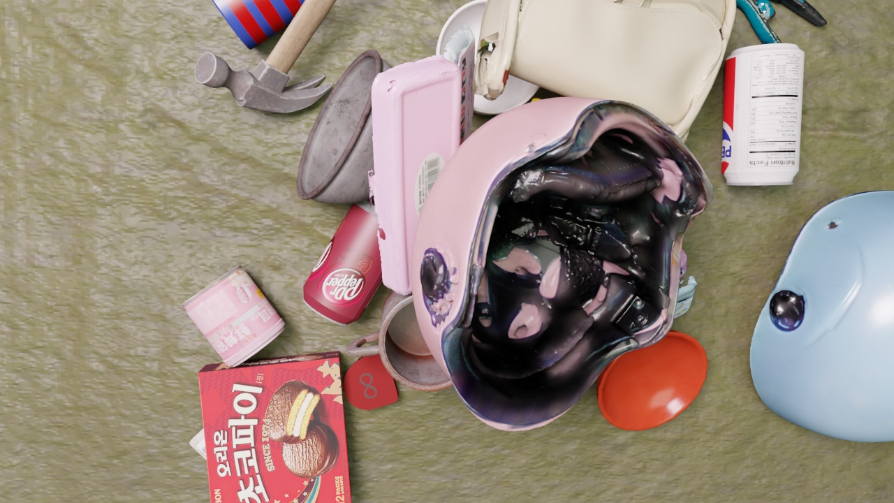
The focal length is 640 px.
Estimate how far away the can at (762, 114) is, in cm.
63.7
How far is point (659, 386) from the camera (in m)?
0.647
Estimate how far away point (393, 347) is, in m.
0.567
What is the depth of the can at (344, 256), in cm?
62.3
